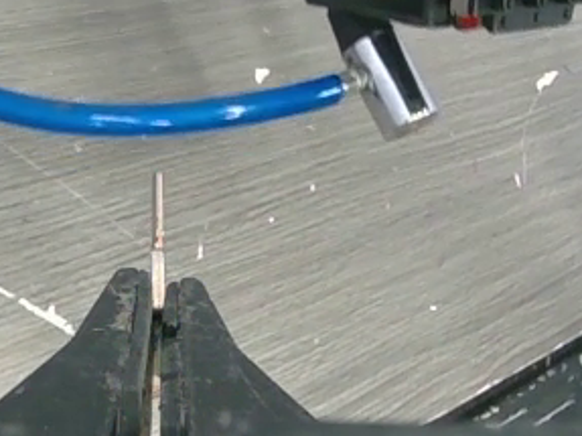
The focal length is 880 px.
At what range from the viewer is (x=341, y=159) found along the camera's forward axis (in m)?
0.463

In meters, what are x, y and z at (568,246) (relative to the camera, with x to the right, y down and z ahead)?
(0.164, 0.017, 0.555)

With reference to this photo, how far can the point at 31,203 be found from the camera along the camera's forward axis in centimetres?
34.9

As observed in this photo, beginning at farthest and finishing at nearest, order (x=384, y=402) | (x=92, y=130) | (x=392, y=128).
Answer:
(x=384, y=402), (x=392, y=128), (x=92, y=130)

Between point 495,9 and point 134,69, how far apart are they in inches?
6.87

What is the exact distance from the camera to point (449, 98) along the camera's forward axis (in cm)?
53.0

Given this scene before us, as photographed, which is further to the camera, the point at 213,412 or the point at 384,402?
the point at 384,402

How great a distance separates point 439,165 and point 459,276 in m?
0.064

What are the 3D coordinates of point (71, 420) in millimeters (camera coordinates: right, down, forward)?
(-21, 19, 82)

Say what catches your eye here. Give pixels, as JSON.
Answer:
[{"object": "key", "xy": [159, 226]}]

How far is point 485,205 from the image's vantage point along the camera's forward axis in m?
0.520

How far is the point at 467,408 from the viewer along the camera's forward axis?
1.544 ft

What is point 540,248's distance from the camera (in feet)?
1.768

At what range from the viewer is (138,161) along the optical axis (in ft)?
1.271

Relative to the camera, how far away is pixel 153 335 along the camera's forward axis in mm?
113

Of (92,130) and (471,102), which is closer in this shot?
(92,130)

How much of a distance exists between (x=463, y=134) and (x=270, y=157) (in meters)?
0.145

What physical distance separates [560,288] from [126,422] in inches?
19.05
